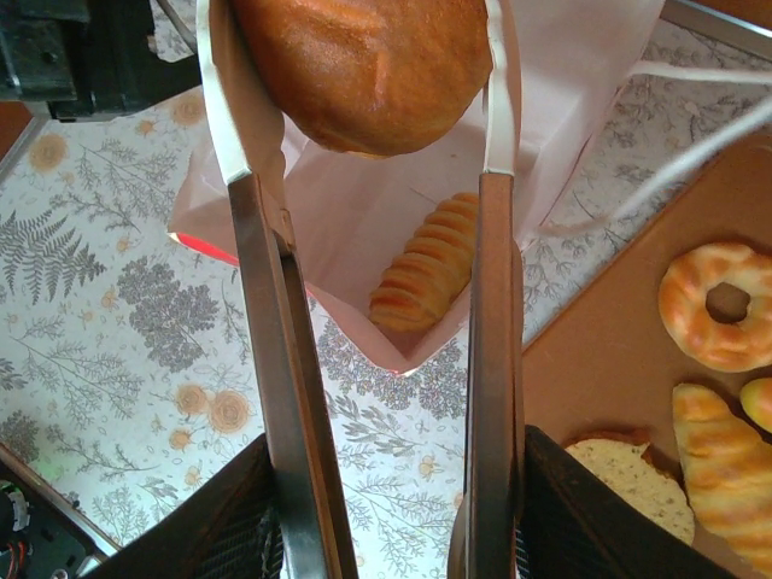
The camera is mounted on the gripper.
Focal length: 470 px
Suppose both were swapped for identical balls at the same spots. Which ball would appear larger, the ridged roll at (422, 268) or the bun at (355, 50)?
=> The bun
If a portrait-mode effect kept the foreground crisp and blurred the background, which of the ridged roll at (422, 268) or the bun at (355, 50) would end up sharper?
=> The bun
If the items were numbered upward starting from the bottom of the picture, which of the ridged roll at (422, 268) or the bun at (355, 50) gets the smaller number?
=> The ridged roll
